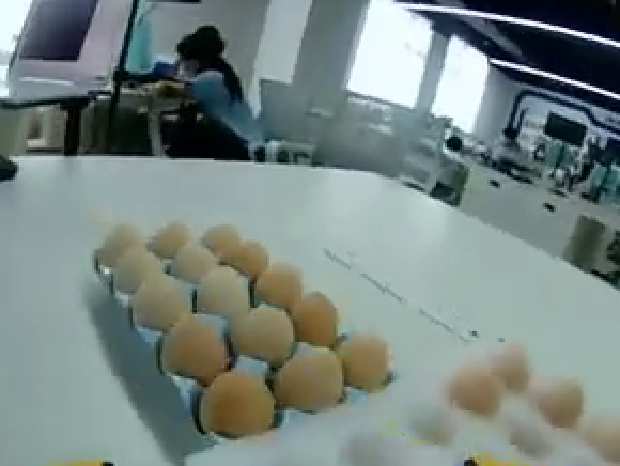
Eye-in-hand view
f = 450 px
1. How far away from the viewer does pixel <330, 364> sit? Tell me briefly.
Pixel <330, 364> lies at roughly 25 cm from the camera.
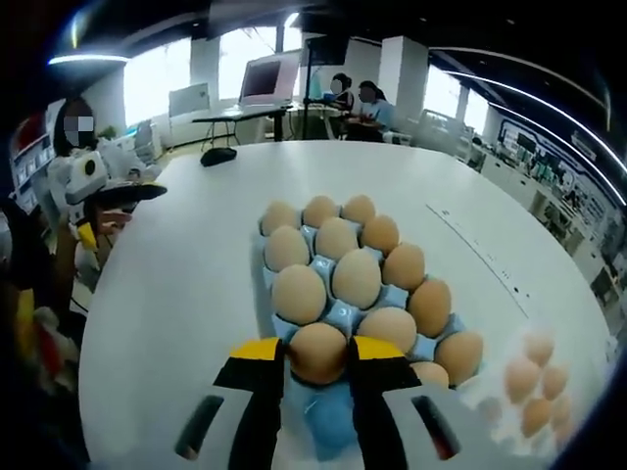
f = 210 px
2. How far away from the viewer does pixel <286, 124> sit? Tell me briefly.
Pixel <286, 124> lies at roughly 193 cm from the camera.
